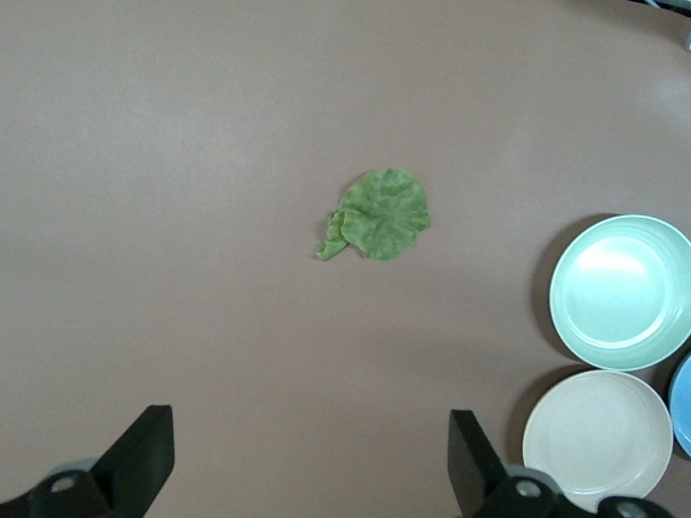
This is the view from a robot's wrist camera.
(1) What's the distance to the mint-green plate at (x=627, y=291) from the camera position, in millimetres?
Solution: Close to 603 mm.
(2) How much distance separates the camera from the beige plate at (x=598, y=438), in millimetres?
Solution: Looks like 621 mm.
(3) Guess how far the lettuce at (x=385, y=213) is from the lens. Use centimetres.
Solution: That's 58.1 cm.
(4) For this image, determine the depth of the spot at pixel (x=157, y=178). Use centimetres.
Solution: 57.3 cm, roughly.
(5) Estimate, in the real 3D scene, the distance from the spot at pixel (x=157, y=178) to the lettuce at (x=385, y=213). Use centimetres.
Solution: 28.4 cm
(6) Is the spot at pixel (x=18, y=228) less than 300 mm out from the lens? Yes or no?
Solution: no
